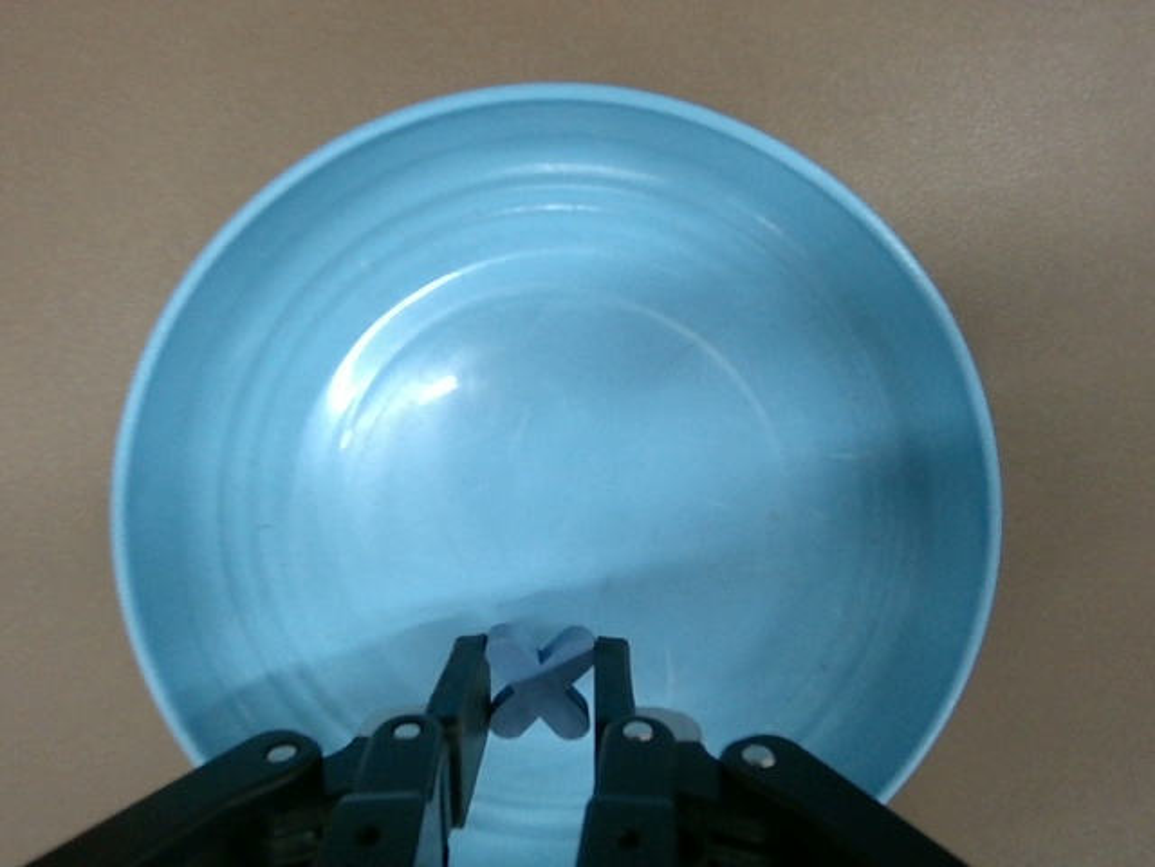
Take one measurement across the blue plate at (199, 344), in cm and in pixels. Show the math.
Real size ≈ 19.1 cm
Edge pixels: (125, 408), (997, 458)
Size in the image = √((997 - 125)² + (458 - 408)²) = 873 px
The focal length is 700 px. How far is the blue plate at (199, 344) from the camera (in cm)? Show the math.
Depth = focal length × real size / size in the image = 700 × 19.1 / 873 = 15.3 cm
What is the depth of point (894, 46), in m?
0.168
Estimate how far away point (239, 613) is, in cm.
17.4
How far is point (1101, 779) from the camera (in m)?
0.196
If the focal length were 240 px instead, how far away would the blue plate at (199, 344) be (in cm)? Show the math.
Depth = focal length × real size / size in the image = 240 × 19.1 / 873 = 5.3 cm
